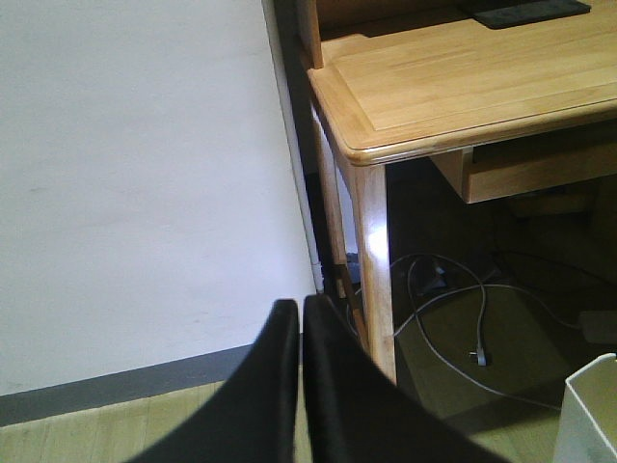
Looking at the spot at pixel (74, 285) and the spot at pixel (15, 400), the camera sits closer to the spot at pixel (74, 285).
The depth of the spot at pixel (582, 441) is 56.7 centimetres.
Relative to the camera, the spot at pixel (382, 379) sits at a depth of 8.1 centimetres.
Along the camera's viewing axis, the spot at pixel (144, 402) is 120.4 centimetres out.
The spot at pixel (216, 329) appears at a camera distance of 112.1 centimetres.
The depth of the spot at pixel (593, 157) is 60.9 centimetres.
